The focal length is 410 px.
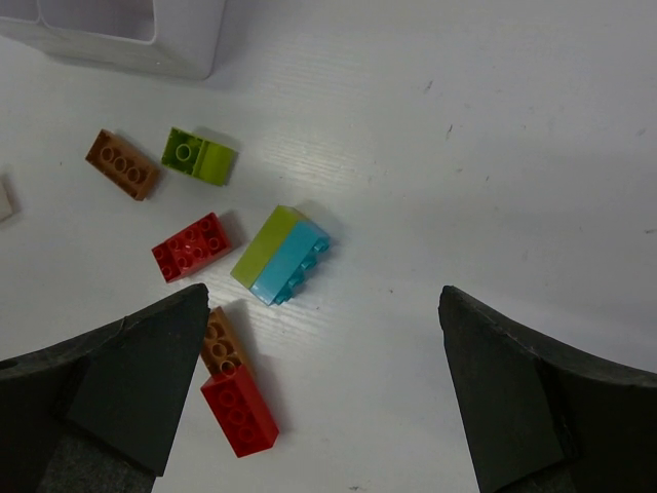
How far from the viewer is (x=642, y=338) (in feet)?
0.863

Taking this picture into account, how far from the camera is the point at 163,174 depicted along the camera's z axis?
343mm

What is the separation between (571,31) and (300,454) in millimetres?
367

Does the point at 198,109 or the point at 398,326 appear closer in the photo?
the point at 398,326

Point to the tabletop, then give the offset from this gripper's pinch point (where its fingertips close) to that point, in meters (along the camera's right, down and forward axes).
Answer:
(493, 154), offset (0.115, -0.082, 0.133)

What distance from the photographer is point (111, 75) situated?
0.353 m

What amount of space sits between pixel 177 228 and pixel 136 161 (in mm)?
68

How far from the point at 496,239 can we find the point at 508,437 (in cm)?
21.2

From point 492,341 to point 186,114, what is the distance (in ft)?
1.045

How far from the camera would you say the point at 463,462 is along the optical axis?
29.1 centimetres

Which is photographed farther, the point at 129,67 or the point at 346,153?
the point at 129,67

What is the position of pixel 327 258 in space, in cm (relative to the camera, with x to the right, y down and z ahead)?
(-0.7, 1.1, 31.2)

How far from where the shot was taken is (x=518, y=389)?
0.277 ft

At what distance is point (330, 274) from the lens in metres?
0.311

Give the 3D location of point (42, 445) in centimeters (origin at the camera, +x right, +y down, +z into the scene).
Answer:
(-5.0, 3.4, 6.8)

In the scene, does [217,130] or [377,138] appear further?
[217,130]

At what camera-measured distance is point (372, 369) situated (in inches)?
12.02

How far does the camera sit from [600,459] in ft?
0.201
